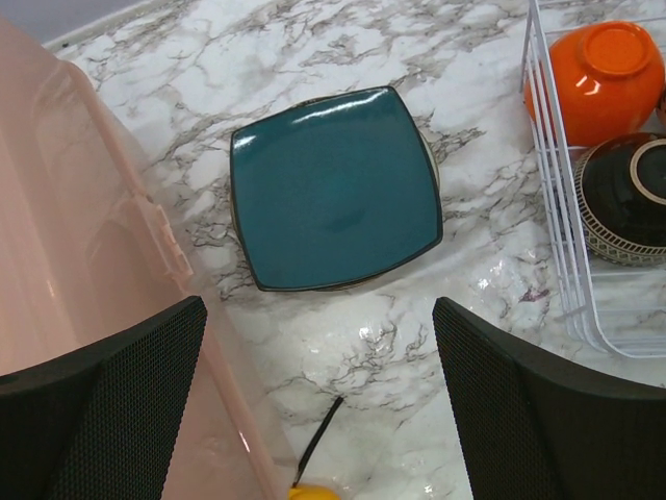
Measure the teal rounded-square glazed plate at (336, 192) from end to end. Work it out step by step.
Actual span ≈ 18.9 cm
Edges: (234, 214), (433, 170)
Span in the image = √((433 − 234)² + (214 − 170)²) = 204 px
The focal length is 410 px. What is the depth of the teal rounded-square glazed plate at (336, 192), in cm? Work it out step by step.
Depth = focal length × actual span ÷ span in the image = 410 × 18.9 ÷ 204 = 38.0 cm
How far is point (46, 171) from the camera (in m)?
0.235
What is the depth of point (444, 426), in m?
0.346
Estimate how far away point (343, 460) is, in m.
0.351
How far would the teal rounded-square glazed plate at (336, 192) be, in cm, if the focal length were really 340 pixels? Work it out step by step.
Depth = focal length × actual span ÷ span in the image = 340 × 18.9 ÷ 204 = 31.5 cm
